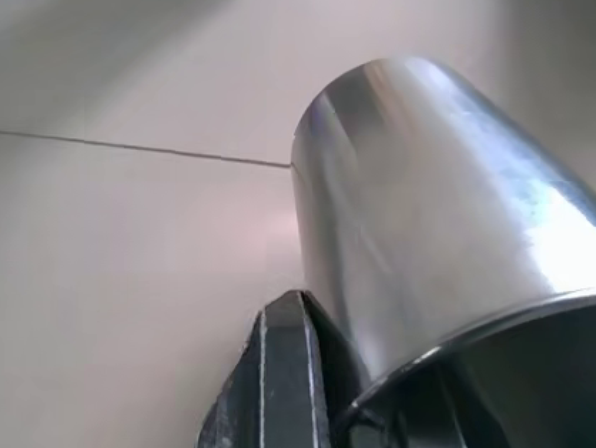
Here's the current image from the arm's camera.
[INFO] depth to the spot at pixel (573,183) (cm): 8
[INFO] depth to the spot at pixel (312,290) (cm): 9
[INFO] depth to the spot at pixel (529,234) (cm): 7
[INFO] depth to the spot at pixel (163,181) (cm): 20
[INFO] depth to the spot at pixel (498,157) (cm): 8
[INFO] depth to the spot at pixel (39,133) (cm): 27
